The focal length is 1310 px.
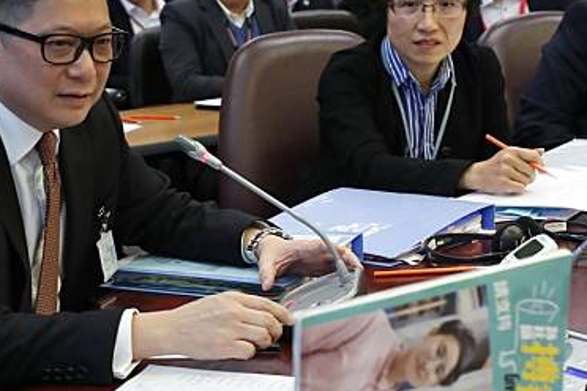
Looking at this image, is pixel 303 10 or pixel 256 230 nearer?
pixel 256 230

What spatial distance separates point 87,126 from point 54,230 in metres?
0.24

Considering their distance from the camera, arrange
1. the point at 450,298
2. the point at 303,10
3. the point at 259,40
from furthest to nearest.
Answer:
the point at 303,10 > the point at 259,40 > the point at 450,298

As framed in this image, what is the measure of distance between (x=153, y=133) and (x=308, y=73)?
824 mm

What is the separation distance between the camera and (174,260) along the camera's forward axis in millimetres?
2171

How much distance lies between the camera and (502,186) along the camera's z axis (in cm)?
244

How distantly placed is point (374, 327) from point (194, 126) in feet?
8.98

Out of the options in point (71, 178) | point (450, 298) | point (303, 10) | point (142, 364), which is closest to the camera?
point (450, 298)

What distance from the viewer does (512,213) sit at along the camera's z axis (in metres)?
2.35

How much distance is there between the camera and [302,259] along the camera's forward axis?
2.00m

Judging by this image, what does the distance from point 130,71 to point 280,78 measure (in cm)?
192

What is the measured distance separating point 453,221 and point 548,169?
432mm

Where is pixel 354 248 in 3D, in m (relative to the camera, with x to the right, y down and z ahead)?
(0.10, 0.08, 2.07)

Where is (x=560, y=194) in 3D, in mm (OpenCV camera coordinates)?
(488, -1, 2391)

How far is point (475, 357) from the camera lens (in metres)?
1.13

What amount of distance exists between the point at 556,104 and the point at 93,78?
5.06ft

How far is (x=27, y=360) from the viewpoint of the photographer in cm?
168

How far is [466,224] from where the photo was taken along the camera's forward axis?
2264mm

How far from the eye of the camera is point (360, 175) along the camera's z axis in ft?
8.91

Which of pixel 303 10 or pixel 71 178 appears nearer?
pixel 71 178

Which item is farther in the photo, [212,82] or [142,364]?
[212,82]

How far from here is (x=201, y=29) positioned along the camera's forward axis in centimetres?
475

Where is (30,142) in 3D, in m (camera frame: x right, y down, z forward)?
(-0.39, -0.08, 1.96)
